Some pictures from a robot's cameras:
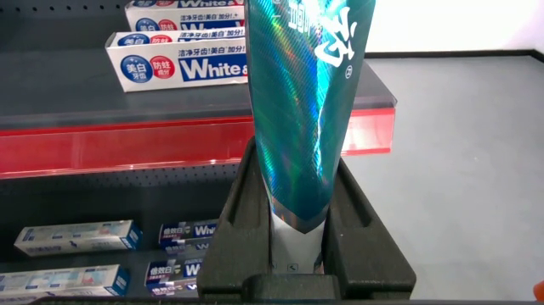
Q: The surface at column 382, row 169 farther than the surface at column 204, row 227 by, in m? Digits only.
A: 0.74
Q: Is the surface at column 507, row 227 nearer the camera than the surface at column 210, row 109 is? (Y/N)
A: N.
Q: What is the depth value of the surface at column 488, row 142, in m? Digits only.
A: 1.40
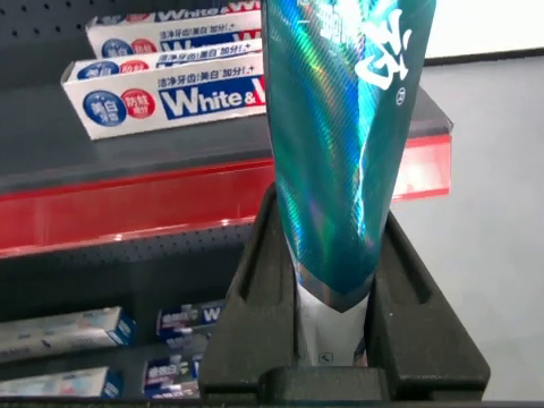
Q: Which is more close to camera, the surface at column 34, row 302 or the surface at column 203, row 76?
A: surface at column 203, row 76
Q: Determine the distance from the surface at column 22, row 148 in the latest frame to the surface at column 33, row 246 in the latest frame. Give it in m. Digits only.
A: 0.08
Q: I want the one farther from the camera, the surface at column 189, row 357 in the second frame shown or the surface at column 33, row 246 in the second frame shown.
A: surface at column 189, row 357 in the second frame shown
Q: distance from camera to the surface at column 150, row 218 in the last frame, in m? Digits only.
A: 0.24
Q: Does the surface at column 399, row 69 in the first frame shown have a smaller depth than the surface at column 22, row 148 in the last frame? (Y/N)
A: N.
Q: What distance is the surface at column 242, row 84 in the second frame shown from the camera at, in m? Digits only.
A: 0.25
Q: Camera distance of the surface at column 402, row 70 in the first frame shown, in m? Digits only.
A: 1.90
